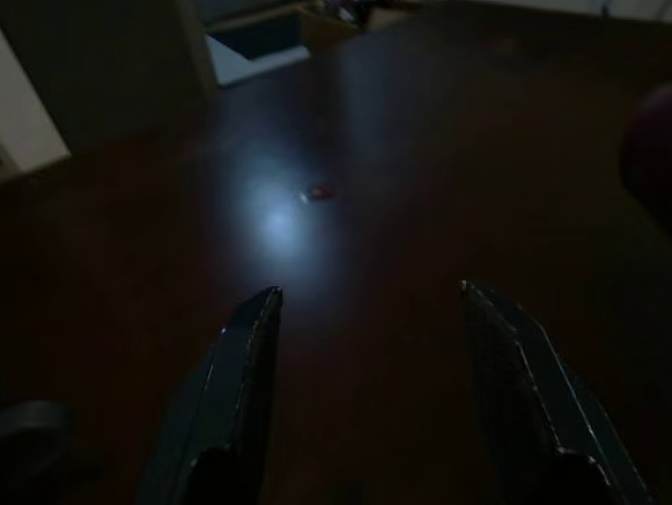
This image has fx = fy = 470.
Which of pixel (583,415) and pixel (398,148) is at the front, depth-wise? Looks like pixel (583,415).
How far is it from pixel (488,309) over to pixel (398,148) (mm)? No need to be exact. The distance is about 310 mm.
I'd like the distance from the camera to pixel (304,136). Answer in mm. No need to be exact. 429 mm from the camera.
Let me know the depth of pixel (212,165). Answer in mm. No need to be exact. About 412 mm.
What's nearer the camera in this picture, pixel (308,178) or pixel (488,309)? Pixel (488,309).
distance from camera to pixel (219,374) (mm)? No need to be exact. 79 mm from the camera.
